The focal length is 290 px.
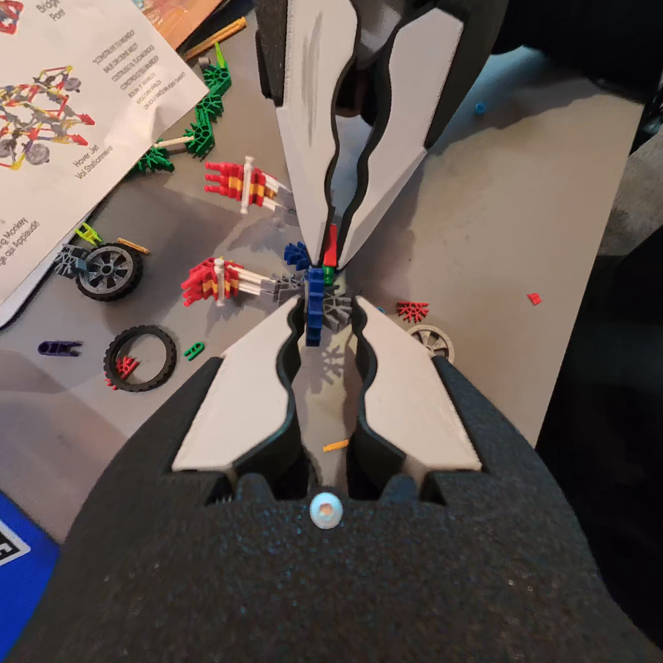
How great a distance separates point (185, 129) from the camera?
0.237 meters

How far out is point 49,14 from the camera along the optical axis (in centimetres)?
11.7

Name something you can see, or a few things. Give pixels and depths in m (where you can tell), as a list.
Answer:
- wheel (106,270): 0.213 m
- green connector chain (205,113)
- grey snowflake connector (338,312): 0.135 m
- grey hub (431,340)
- printed instruction sheet (65,99): 0.123 m
- grey table (470,227): 0.227 m

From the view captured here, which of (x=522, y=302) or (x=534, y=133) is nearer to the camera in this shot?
(x=522, y=302)

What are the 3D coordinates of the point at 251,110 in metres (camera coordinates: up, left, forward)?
(0.198, 0.072, 0.254)

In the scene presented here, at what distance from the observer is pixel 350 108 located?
0.473 ft

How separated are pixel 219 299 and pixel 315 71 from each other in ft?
0.426

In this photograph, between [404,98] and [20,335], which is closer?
[404,98]

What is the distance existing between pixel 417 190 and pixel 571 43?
0.180m

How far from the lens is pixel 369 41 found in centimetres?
12.1

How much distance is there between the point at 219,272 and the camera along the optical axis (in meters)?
0.172

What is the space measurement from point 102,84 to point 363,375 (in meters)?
0.177

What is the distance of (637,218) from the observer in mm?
1118

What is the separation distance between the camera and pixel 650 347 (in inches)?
9.41

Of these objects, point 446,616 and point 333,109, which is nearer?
point 446,616

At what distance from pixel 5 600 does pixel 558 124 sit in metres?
0.482

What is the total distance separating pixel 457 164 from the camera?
242 mm

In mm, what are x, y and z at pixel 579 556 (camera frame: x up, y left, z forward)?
(-39, -42, 49)
